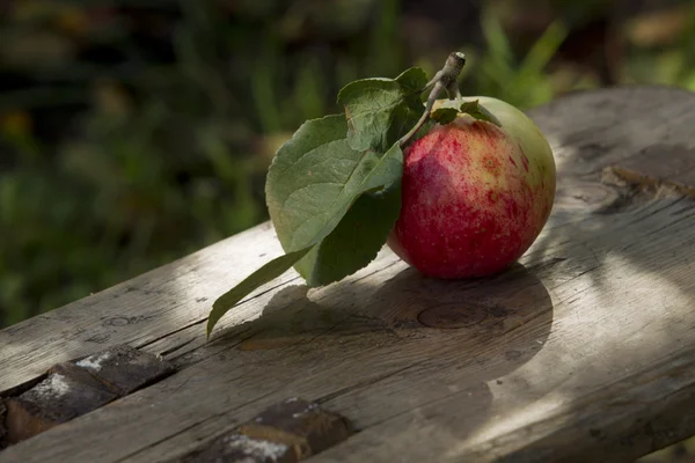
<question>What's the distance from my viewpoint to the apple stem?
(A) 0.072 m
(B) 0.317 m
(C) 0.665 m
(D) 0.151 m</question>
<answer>(C) 0.665 m</answer>
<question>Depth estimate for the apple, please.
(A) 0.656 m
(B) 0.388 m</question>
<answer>(A) 0.656 m</answer>
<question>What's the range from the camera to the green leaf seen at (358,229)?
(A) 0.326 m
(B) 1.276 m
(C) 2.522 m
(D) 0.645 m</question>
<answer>(D) 0.645 m</answer>
